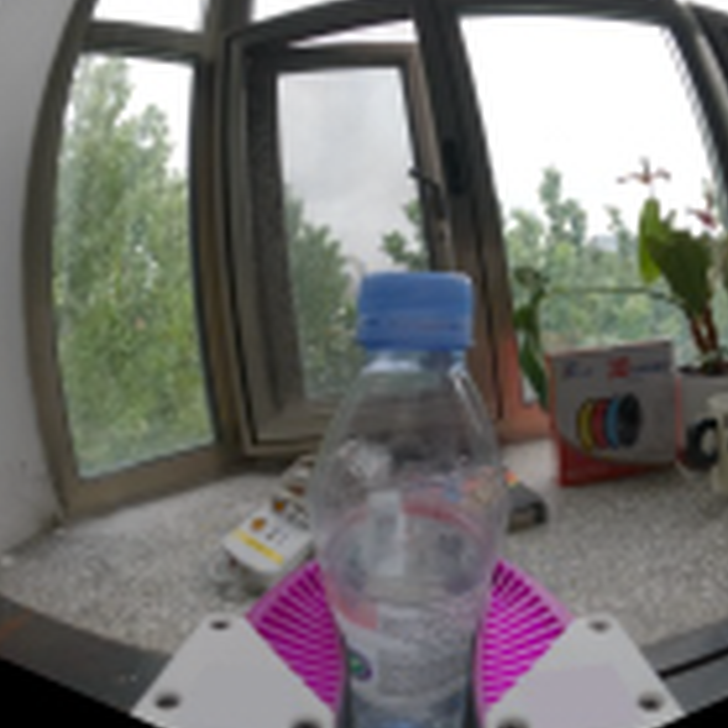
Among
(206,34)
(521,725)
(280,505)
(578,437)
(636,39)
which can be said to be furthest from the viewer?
(206,34)

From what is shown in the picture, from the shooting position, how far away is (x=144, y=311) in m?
0.947

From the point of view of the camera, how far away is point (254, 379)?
3.275 feet

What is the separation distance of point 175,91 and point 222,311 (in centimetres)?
62.3

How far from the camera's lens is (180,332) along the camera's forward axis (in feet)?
3.338

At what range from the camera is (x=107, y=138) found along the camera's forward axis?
847mm

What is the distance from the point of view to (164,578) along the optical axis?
516 mm

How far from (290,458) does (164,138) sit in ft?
2.814

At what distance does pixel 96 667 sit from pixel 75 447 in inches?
24.12

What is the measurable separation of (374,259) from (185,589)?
791mm

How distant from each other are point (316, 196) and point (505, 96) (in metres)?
0.525

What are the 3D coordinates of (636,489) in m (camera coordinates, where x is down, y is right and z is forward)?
(0.184, 0.394, 0.566)

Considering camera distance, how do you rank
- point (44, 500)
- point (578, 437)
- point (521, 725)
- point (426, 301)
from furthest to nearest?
point (44, 500)
point (578, 437)
point (426, 301)
point (521, 725)

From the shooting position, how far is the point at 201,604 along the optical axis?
446 millimetres

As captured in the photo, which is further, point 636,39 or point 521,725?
point 636,39

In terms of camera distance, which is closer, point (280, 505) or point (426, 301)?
point (426, 301)

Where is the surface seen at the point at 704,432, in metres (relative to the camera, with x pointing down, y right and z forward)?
(0.086, 0.432, 0.462)

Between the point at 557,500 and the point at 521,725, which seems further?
the point at 557,500

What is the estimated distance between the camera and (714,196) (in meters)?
0.857

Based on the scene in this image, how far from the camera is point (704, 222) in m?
0.539

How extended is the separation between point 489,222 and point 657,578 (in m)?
0.719

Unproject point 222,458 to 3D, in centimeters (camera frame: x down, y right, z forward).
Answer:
(22.3, -34.4, 105.5)

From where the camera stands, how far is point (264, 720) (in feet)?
0.208
